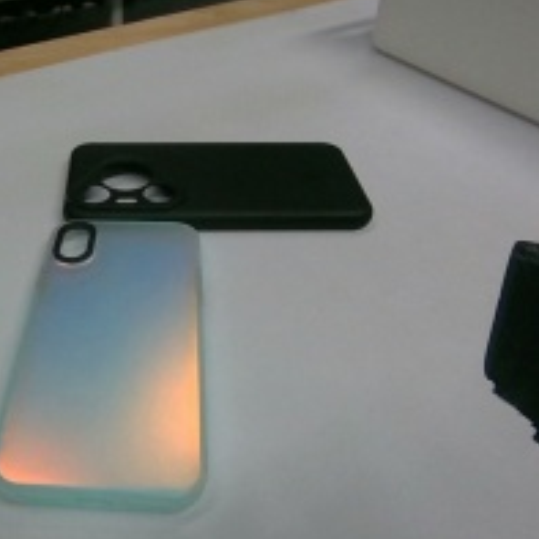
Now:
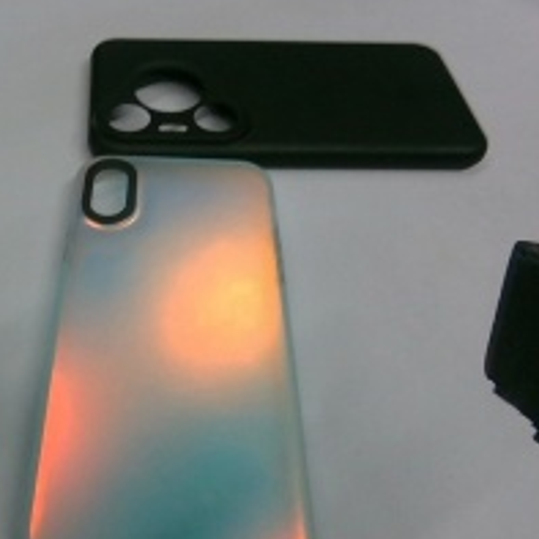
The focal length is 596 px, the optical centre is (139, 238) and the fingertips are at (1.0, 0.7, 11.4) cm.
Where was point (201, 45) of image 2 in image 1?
[155, 145]
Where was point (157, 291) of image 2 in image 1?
[107, 307]
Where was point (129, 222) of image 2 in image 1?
[88, 261]
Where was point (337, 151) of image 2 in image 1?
[252, 216]
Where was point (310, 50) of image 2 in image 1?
[238, 147]
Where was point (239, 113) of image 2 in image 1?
[178, 190]
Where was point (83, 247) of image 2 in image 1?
[52, 280]
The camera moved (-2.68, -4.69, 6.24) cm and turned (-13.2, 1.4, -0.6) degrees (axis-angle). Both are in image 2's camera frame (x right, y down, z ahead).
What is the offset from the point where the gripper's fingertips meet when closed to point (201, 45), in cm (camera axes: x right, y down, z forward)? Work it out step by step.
Match in image 1: (155, 145)
Lens distortion: small
With the camera's turn undone = (155, 145) rotated by (13.2, -1.4, 0.6) degrees = (143, -3)
Shift in x = 143 - 201 = -58 px
Pixels from centre = 143 - 139 = 4 px
Depth = (focal length * move right - pixels from centre * move ahead) / shift = (596 * (-2.68) - 4 * 6.24) / (-58) = (-1597.28 - 24.96) / (-58) = -1622.24 / (-58) = 28.0 cm
Right of the camera = (x - centre x) * depth / focal length = (201 - 139) * 28.0 / 596 = 2.9 cm
Down from the camera = (y - centre y) * depth / focal length = (45 - 238) * 28.0 / 596 = -9.1 cm
From the fingertips = (right, down, depth) - fingertips = (2.9, -9.1, 28.0) - (1.0, 0.7, 11.4) = (1.9, -9.8, 16.6) cm
Between the fingers? no
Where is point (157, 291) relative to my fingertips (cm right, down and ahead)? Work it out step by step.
Match in image 1: (107, 307)
Lens distortion: small
With the camera's turn undone = (107, 307) rotated by (13.2, -1.4, 0.6) degrees = (92, 169)
Shift in y = 169 - 291 = -122 px
Pixels from centre = 169 - 238 = -69 px
Depth = (focal length * move down - pixels from centre * move ahead) / shift = (596 * (-4.69) - (-69) * 6.24) / (-122) = (-2795.24 - (-430.56)) / (-122) = -2364.68 / (-122) = 19.4 cm
Right of the camera = (x - centre x) * depth / focal length = (157 - 139) * 19.4 / 596 = 0.6 cm
Down from the camera = (y - centre y) * depth / focal length = (291 - 238) * 19.4 / 596 = 1.7 cm
From the fingertips = (right, down, depth) - fingertips = (0.6, 1.7, 19.4) - (1.0, 0.7, 11.4) = (-0.4, 1.0, 8.0) cm
Between the fingers? no
